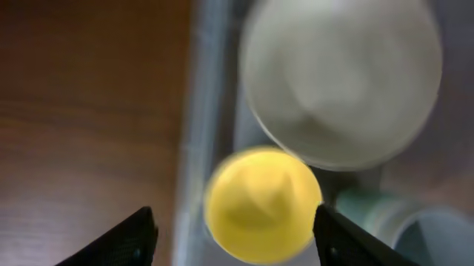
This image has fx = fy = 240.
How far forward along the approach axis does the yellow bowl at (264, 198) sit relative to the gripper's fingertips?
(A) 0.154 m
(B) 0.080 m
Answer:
A
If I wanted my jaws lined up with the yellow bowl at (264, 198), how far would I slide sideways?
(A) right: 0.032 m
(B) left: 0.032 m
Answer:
A
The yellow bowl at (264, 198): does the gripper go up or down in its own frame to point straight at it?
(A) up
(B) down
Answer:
B
